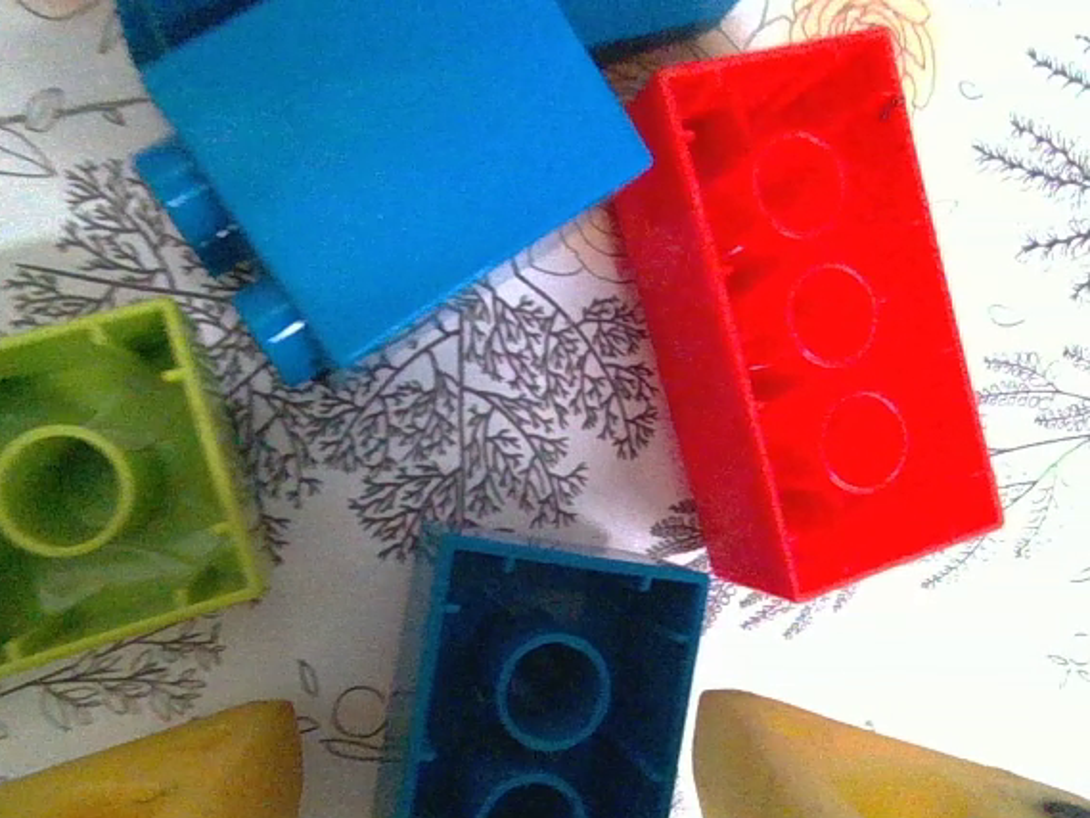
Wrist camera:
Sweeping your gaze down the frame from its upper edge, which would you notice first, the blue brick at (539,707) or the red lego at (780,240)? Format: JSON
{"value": "the red lego"}

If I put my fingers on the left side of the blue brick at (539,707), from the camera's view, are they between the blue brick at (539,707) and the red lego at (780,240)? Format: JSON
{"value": "no"}

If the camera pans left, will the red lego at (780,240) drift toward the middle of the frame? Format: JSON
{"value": "no"}

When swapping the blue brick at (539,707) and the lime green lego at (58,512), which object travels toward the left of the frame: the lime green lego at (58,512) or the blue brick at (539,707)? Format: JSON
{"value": "the blue brick"}

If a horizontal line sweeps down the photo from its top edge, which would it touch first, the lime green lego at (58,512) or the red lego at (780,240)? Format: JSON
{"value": "the red lego"}

